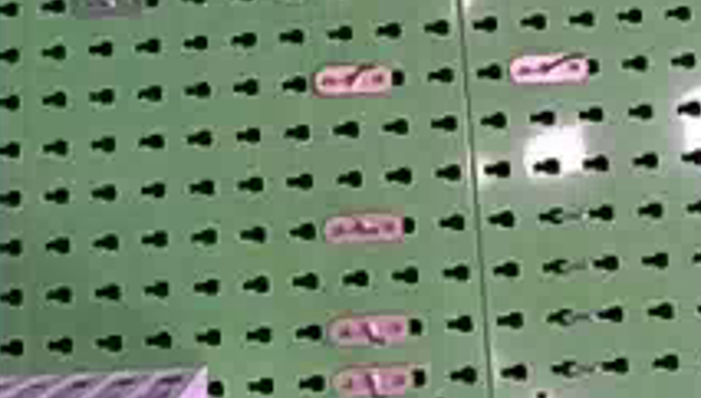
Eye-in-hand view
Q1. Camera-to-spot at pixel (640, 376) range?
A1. That's 733 mm.

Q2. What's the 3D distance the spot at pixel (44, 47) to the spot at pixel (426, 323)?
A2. My estimate is 484 mm.

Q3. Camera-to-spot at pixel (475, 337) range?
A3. It's 727 mm away.

